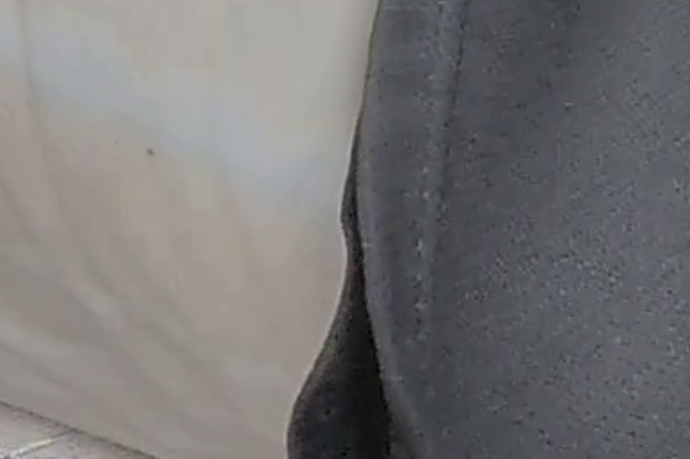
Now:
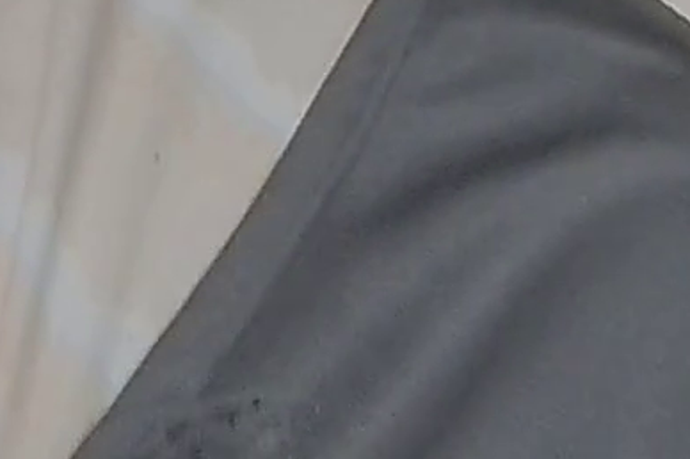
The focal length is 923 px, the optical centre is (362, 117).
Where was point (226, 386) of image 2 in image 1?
out of view
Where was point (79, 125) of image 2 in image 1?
out of view
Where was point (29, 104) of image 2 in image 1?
out of view
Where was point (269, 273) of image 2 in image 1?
out of view
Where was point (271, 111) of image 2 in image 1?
out of view
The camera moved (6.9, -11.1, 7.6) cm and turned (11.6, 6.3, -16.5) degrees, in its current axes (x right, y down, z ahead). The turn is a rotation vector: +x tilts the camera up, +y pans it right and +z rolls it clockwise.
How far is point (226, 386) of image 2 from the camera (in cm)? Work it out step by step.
Match in image 1: out of view, so can't triangulate
Depth by eye ≈ 18.3 cm
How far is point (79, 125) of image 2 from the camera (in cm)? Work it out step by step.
Match in image 1: out of view, so can't triangulate
Depth by eye ≈ 20.1 cm
